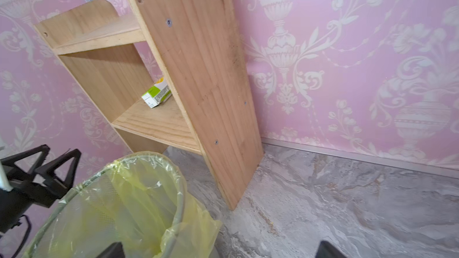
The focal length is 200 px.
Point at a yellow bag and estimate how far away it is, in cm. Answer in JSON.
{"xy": [133, 205], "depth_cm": 37.8}
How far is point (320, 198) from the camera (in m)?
0.474
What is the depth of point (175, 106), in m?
0.551
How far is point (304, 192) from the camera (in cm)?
49.6
